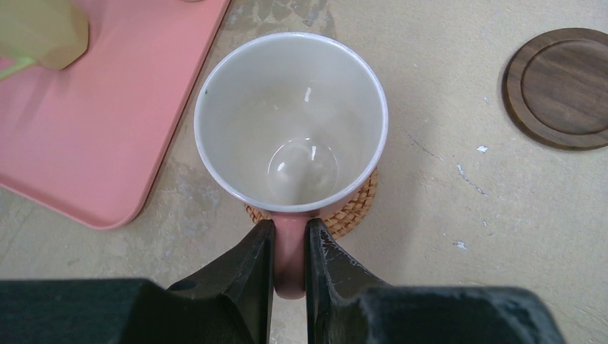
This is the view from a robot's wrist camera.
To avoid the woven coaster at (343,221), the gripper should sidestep left.
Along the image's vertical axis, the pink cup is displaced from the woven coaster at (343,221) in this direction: up.
